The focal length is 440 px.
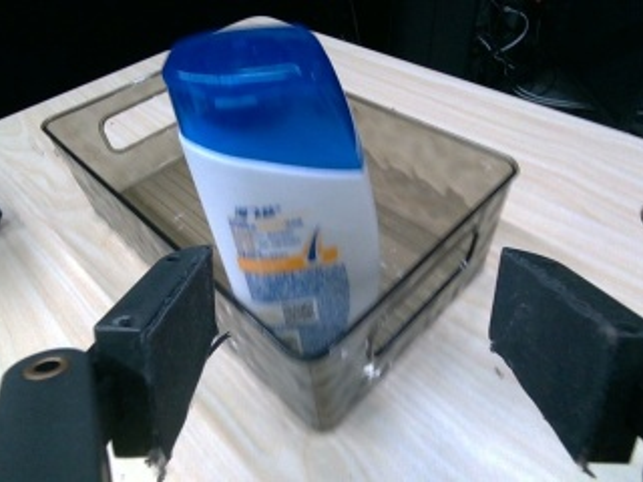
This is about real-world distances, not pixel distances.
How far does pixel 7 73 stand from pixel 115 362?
0.856m

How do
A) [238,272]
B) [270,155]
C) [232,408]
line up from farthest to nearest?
[232,408] → [238,272] → [270,155]

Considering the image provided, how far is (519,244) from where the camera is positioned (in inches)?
11.41

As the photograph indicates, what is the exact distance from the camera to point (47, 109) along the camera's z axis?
18.12 inches

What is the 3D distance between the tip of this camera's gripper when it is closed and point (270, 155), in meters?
0.037

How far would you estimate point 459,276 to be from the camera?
240mm

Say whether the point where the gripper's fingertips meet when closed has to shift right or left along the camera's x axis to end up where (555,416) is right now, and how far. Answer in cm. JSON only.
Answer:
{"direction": "right", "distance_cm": 3.6}

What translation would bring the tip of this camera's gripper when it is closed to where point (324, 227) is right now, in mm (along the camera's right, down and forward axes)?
(-5, -11, 30)

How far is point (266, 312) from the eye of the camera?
17.1 cm

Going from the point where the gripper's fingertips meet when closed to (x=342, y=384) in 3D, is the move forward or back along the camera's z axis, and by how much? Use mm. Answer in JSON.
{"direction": "forward", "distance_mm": 77}

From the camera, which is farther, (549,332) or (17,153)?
(17,153)

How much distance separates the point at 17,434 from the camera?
4.9 cm

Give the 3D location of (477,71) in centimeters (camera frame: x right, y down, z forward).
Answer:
(50.1, -54.8, 141.6)

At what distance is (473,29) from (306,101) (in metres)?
1.269

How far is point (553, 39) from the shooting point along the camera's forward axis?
1546 mm

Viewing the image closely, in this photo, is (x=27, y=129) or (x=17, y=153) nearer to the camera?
(x=17, y=153)

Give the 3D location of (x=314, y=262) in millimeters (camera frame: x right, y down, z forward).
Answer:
(-3, 7, 153)

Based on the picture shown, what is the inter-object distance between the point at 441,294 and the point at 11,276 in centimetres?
28.9

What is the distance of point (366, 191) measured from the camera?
0.141 metres

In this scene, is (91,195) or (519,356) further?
(91,195)

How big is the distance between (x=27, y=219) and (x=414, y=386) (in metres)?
0.317

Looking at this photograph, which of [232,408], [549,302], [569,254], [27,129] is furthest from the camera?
[27,129]

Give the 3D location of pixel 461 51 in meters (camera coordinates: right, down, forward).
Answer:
(0.394, -0.537, 1.239)

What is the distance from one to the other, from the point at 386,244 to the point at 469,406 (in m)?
0.114

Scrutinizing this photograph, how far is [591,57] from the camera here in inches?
53.27

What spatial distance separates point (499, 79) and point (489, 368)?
4.953 ft

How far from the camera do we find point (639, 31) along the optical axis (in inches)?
44.87
